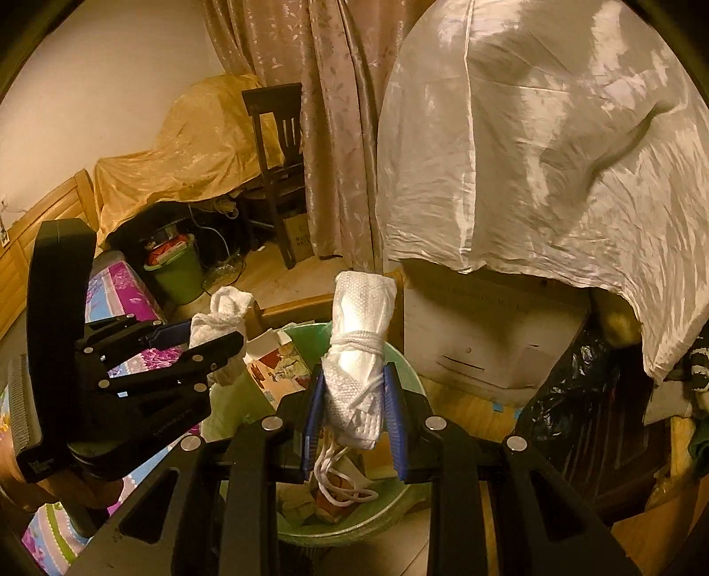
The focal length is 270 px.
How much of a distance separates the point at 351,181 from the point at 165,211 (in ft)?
3.587

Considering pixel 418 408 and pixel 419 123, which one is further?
pixel 419 123

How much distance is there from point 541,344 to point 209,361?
0.670 meters

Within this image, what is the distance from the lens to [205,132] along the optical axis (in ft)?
3.877

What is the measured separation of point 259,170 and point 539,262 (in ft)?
4.448

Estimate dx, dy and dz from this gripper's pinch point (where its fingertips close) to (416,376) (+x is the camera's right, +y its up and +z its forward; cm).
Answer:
(6.3, -4.0, 13.8)

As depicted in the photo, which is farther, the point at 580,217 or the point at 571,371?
the point at 571,371

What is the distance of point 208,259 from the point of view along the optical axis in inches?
57.47

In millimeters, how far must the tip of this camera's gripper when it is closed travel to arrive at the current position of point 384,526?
171

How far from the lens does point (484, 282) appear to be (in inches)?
21.27

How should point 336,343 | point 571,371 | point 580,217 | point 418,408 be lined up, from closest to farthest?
point 418,408, point 336,343, point 580,217, point 571,371

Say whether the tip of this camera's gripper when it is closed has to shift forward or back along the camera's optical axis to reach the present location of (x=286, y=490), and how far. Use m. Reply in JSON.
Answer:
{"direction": "forward", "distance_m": 0.124}

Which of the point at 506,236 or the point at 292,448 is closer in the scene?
the point at 292,448

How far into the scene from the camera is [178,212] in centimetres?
129.3

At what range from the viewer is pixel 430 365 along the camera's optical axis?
81.4 cm

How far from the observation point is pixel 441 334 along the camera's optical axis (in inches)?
27.83

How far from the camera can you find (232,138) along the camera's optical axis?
1184mm

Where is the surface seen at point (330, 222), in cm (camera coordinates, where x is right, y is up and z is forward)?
(-12.0, 40.9, 136.2)

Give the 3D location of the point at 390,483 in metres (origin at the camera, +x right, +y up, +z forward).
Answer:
(0.040, -0.197, 0.246)

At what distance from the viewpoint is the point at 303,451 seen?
0.075 m

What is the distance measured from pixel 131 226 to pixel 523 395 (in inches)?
74.95

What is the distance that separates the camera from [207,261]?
1.459 meters

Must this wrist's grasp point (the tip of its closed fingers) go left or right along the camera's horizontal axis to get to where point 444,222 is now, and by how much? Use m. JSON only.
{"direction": "right", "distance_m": 0.124}

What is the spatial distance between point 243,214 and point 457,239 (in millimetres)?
1461

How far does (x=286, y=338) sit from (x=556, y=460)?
2.239ft

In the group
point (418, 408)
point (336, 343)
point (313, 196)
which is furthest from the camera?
point (313, 196)

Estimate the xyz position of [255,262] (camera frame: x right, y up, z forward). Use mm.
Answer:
(-605, 240, 1591)
